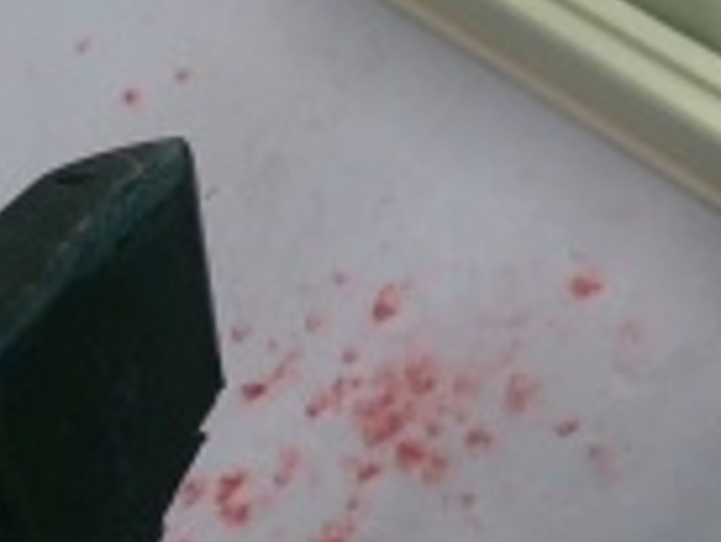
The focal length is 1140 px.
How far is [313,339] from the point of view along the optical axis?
179 millimetres

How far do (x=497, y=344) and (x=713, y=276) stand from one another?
0.105ft

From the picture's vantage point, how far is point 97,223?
0.09m

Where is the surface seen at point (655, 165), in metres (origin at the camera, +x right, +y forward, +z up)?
(0.042, 0.157, 0.015)

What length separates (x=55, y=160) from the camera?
0.23 metres

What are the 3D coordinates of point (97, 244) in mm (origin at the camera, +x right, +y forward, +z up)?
(-19, 91, 2)

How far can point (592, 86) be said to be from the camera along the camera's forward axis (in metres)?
0.15

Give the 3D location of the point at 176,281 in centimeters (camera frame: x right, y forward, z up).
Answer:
(-1.5, 10.4, -0.1)

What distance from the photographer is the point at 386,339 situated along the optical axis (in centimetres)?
17.2

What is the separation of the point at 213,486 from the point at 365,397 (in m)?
0.03

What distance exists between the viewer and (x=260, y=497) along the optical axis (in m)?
0.17

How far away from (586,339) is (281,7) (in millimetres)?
99

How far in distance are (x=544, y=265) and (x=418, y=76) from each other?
0.155 ft

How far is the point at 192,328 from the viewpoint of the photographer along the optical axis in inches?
4.22

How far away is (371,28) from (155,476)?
12.4 cm

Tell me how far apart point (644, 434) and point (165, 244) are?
71 millimetres

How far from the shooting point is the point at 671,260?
5.98 inches

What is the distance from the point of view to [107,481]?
0.09m
